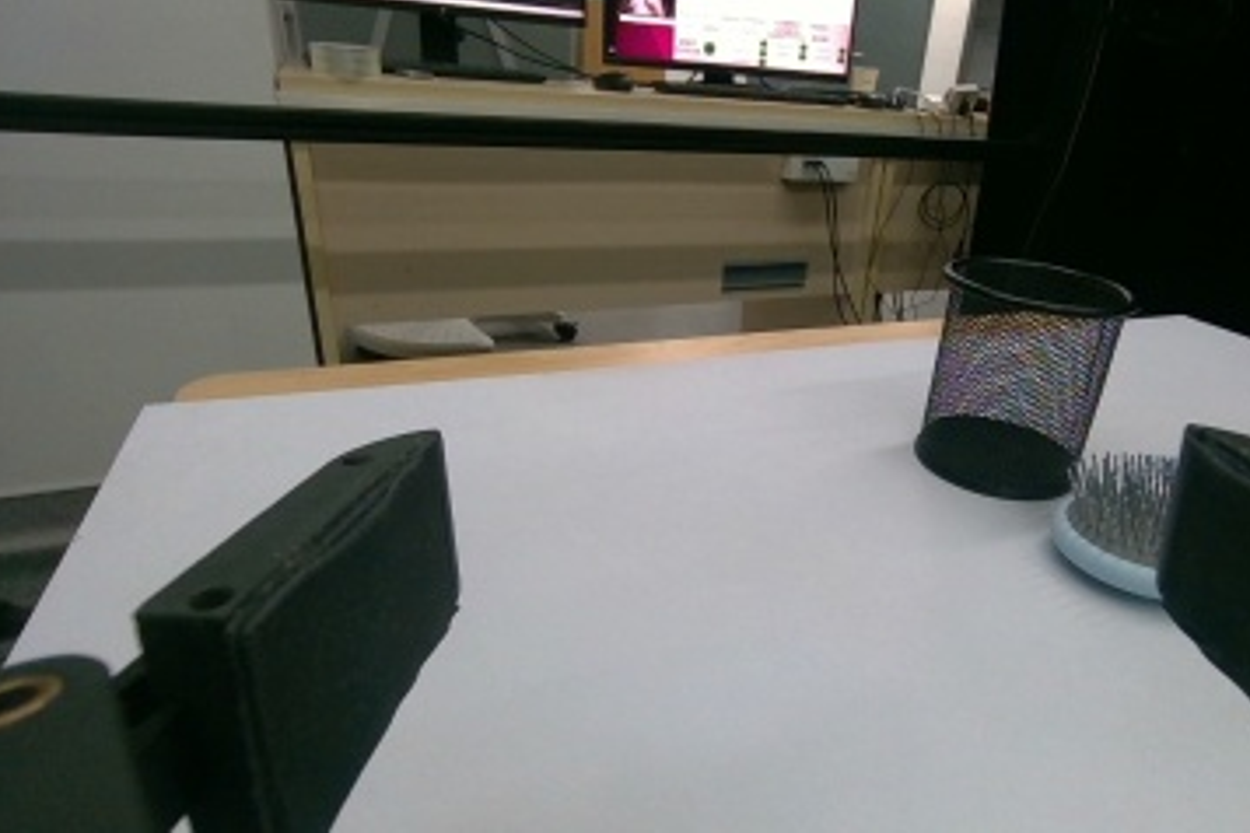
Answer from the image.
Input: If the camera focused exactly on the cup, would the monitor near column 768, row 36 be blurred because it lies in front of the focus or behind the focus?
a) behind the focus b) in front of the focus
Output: a
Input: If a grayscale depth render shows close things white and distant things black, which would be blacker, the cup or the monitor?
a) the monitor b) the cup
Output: a
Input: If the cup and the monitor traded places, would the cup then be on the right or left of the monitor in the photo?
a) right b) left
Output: b
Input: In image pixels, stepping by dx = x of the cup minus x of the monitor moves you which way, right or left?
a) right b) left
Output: a
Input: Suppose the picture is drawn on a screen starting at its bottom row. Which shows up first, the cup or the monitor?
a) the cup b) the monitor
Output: a
